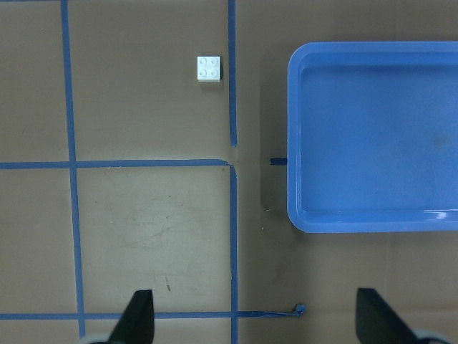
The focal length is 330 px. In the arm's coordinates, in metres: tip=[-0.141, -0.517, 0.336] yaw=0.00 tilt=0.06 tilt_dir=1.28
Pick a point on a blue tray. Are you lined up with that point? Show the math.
Blue tray: pixel (373, 105)
Spot straight below the gripper: (237, 198)
Gap right in the picture: about 0.203 m
Gap up in the picture: about 0.133 m
Picture right, in the arm's axes = (cos(yaw), sin(yaw)) = (cos(0.00), sin(0.00)) = (1.000, 0.000)
Picture up, in the arm's axes = (-sin(yaw), cos(yaw)) = (0.000, 1.000)
Move = gap right * picture right + gap up * picture up = 0.203 * (1.000, 0.000) + 0.133 * (0.000, 1.000) = (0.203, 0.133) m
New position = tip + move = (-0.141, -0.517) + (0.203, 0.133) = (0.062, -0.384) m
Length of the move = sqrt(0.203^2 + 0.133^2) = 0.243 m
Lined up (within 0.02 m)? 0.243 >= 0.02, so no
